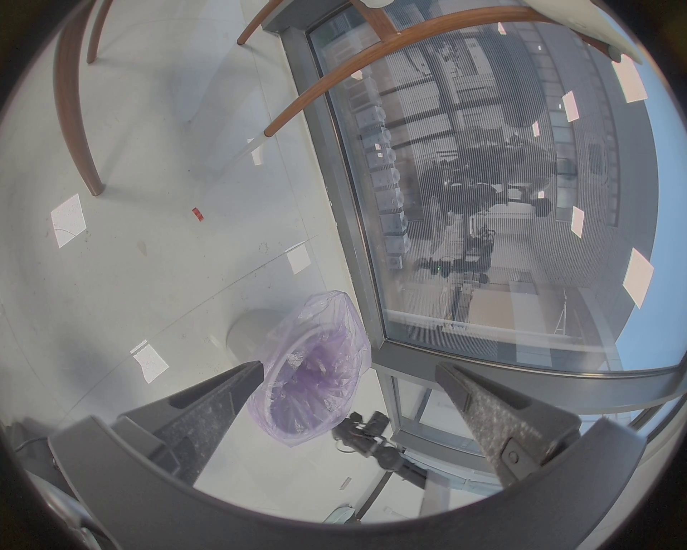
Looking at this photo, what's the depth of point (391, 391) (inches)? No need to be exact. 48
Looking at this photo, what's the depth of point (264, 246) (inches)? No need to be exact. 18
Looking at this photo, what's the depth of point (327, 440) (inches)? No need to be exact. 29
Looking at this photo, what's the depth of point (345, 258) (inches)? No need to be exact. 30
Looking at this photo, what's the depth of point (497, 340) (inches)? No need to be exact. 23
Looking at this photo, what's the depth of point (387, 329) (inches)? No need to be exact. 38
